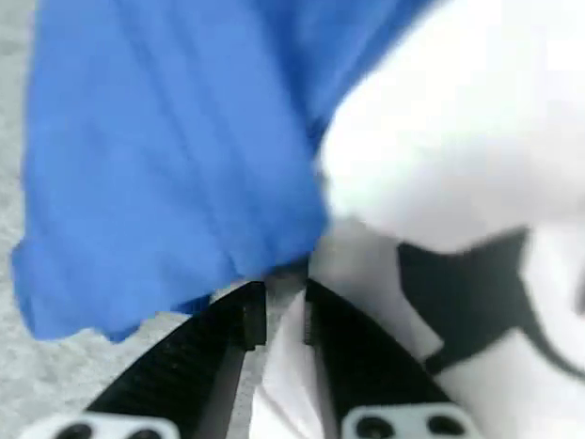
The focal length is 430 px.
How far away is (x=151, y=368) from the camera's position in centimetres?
9.2

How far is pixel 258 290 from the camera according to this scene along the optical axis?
12.7 cm

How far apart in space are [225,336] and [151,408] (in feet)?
0.09

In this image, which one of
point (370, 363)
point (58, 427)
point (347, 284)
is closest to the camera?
point (58, 427)

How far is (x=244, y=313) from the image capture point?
117 millimetres

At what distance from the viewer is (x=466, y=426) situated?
0.08m

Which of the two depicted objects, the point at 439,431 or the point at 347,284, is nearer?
the point at 439,431

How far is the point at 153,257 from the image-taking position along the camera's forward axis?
0.449 ft

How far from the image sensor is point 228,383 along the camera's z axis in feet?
0.34

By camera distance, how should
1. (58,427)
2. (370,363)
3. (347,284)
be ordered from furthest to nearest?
(347,284), (370,363), (58,427)

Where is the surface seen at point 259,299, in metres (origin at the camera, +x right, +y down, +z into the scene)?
(-0.010, 0.023, 0.124)

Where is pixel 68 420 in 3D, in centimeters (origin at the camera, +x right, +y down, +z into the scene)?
(-3.9, 3.5, 7.4)

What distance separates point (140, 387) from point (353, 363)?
0.148 feet

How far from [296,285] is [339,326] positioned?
0.04m

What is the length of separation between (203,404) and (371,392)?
33 mm

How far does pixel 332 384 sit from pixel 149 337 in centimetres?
8.8

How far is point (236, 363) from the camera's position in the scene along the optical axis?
111mm

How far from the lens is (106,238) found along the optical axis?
13.6 cm

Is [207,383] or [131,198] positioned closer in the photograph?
[207,383]

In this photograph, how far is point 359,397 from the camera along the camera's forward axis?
85 mm

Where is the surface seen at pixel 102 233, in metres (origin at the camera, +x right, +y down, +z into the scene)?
(-0.061, 0.005, 0.136)

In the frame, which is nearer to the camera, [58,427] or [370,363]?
[58,427]
